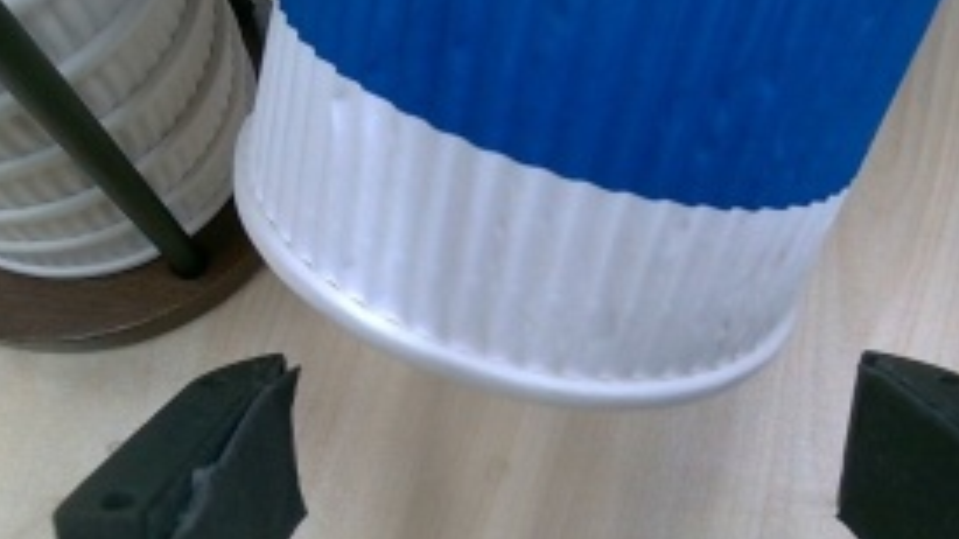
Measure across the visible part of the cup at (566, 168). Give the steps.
True size ≈ 6.8 cm
Edges: (236, 168), (859, 168)
Apparent size = 859 − 236 = 623 px
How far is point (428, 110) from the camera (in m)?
0.07
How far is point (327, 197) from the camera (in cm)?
7.6
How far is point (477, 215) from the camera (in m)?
0.07
